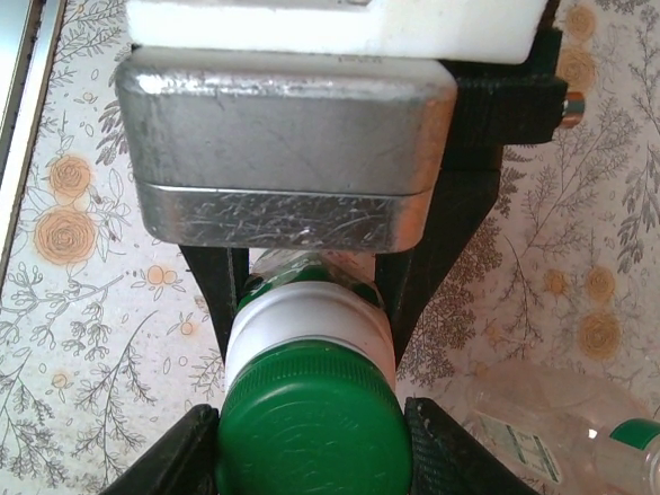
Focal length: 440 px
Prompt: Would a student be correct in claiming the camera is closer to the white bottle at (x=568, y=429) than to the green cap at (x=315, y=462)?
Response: No.

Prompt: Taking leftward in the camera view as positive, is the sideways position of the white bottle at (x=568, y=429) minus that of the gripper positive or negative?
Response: Negative.

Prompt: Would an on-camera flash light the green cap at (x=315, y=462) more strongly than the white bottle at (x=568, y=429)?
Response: Yes.

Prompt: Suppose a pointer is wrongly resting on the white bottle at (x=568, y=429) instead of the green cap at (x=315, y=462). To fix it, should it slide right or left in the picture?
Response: Left.

